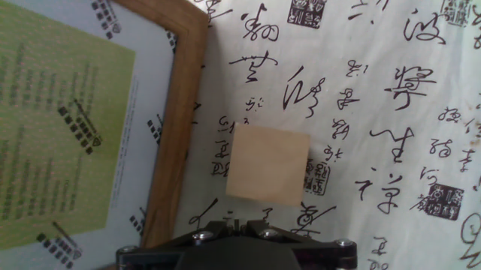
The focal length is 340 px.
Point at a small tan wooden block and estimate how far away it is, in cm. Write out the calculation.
Pixel: (267, 165)
Opposite edges: (230, 159), (305, 170)
Size in the image = √((305 - 230)² + (170 - 159)²) = 76 px
Physical size ≈ 6.3 cm
Distance from the camera = focal length × physical size / size in the image = 340 × 6.3 / 76 = 28.2 cm
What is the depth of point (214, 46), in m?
0.341
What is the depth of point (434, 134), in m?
0.324
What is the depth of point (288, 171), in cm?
28.1
